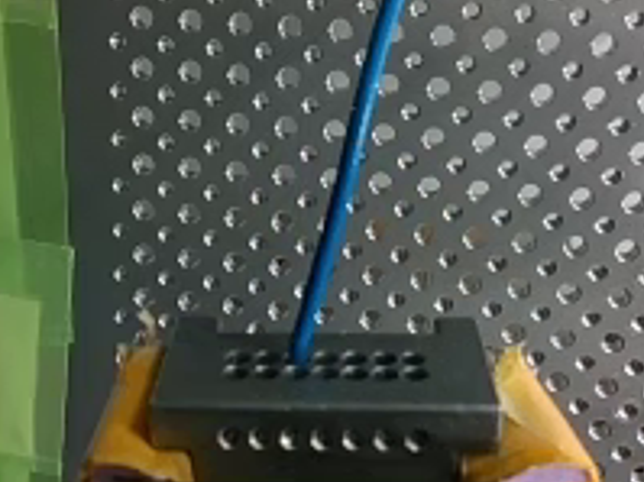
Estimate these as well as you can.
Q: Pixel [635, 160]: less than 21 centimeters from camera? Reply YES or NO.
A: NO
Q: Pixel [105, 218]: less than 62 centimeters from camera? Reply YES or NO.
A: YES
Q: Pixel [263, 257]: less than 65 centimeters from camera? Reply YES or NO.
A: YES
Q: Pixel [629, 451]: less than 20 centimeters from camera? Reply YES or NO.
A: NO
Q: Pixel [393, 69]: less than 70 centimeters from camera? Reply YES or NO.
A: YES
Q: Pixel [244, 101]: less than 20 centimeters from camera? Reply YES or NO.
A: NO
